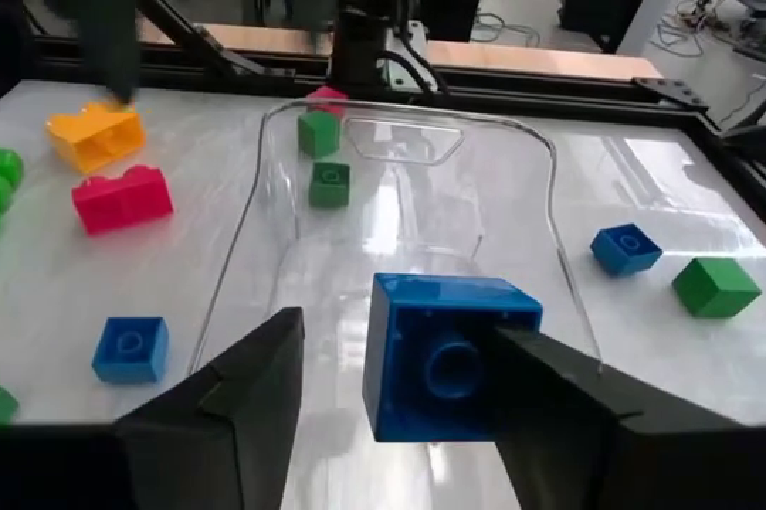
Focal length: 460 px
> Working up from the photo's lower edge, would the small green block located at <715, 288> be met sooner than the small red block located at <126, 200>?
yes
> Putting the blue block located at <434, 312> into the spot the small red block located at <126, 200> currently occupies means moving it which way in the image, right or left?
left
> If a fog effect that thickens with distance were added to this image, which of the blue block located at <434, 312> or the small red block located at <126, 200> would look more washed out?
the small red block
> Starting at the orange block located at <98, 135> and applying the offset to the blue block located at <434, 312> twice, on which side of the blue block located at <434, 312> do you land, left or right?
right
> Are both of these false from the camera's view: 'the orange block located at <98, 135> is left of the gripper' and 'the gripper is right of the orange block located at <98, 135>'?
no
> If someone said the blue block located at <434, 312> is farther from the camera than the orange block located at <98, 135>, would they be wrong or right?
wrong
